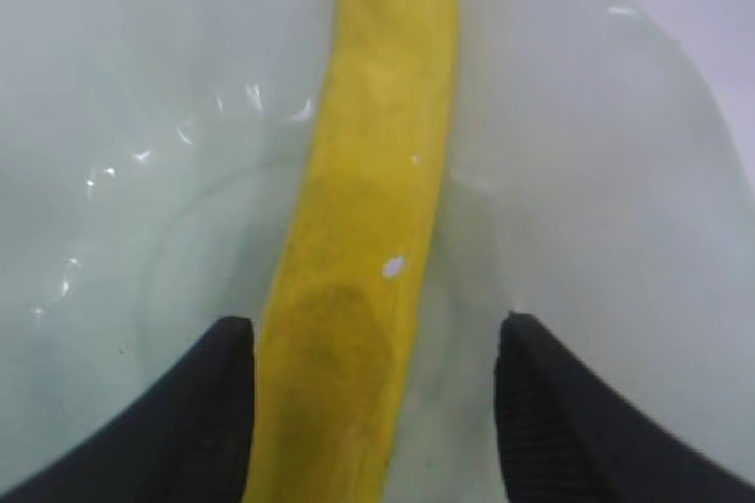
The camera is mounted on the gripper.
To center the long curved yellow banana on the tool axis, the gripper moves 0.00 m to the left and 0.01 m up.
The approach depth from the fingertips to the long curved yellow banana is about 0.06 m.
